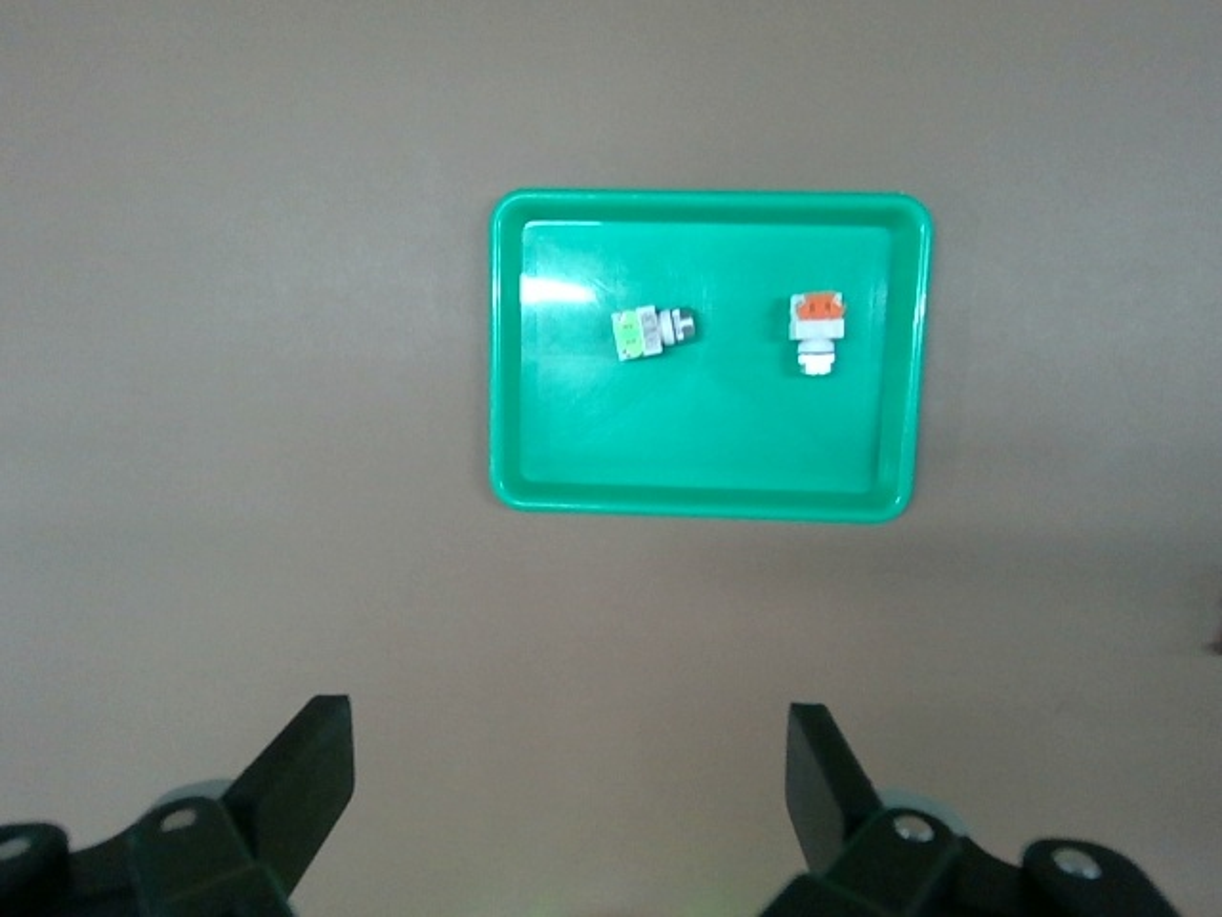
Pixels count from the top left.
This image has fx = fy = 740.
Edge to edge, the green tray at pixel (711, 428) spans 33.4 cm.
